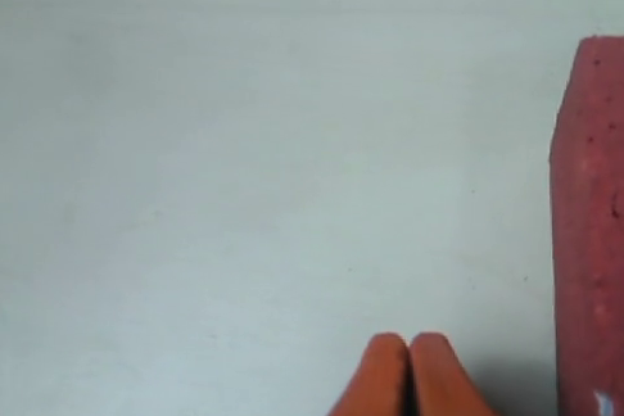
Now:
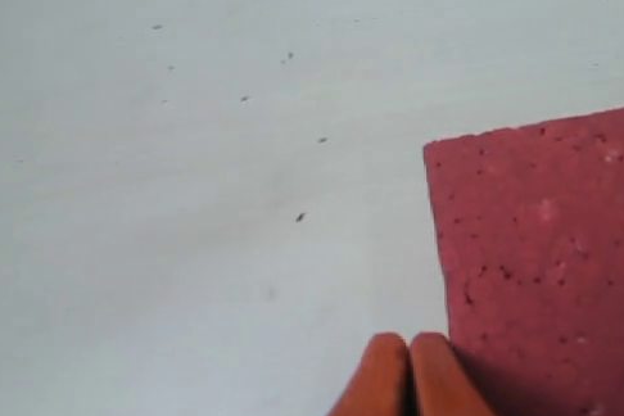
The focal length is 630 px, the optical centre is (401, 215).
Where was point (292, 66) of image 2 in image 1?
out of view
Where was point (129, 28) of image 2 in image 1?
out of view
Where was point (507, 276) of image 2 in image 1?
moved
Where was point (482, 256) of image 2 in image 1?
moved
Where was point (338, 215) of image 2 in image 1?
out of view
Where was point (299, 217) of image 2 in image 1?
out of view
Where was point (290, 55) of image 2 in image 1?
out of view
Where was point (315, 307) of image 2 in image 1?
out of view
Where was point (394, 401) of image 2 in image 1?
on the gripper
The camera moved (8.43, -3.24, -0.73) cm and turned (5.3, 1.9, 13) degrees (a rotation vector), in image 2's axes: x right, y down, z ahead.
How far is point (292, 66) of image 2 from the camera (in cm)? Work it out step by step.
Same point in image 1: out of view, so can't triangulate
Estimated depth ≈ 20.6 cm
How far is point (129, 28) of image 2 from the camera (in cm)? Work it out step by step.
Same point in image 1: out of view, so can't triangulate
Estimated depth ≈ 22.1 cm
